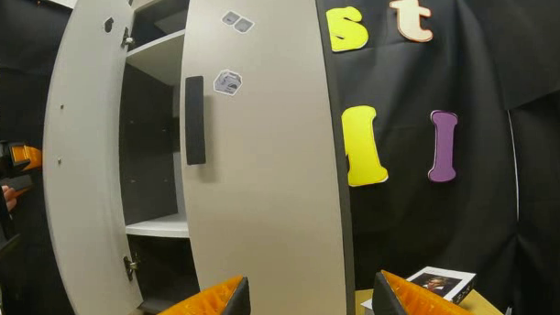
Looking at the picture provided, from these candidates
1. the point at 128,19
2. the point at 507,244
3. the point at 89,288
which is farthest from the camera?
the point at 507,244

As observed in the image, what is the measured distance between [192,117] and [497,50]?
3.828ft

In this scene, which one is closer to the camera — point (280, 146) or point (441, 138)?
point (280, 146)

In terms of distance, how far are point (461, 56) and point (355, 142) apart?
0.636 metres

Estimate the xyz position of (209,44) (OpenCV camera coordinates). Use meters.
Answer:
(-0.118, -0.212, 0.405)

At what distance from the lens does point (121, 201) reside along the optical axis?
54.5 centimetres

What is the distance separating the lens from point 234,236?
0.377 metres

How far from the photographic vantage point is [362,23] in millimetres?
909

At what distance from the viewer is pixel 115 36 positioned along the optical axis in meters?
0.504

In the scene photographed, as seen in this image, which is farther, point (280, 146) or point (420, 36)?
point (420, 36)

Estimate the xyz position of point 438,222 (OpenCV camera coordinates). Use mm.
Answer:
(567, 257, 851)

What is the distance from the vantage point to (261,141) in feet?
1.275

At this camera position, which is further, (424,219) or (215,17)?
(424,219)

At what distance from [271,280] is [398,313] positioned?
31.4cm

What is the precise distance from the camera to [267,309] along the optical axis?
0.364 m

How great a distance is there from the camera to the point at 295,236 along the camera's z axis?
376 mm

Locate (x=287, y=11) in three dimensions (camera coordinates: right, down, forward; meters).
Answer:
(0.006, -0.286, 0.409)

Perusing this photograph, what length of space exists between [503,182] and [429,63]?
59.9cm

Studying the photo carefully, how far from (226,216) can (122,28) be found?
59.9 centimetres

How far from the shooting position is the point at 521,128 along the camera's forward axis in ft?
2.407

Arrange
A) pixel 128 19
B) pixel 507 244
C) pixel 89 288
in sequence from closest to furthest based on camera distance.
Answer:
pixel 89 288
pixel 128 19
pixel 507 244

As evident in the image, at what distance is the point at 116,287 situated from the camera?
17.52 inches

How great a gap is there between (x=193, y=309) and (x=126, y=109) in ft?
2.076
